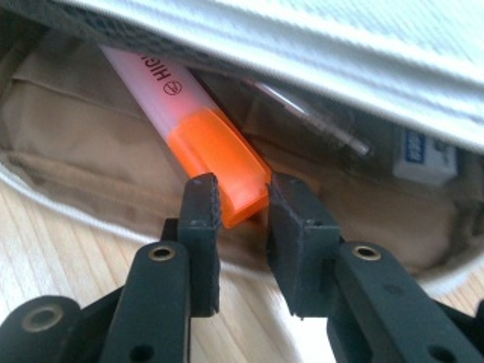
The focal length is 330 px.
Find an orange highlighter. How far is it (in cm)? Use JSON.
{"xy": [210, 148], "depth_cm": 10.2}
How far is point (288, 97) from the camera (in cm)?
14.1
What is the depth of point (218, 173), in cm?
9.9
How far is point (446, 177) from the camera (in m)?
0.12
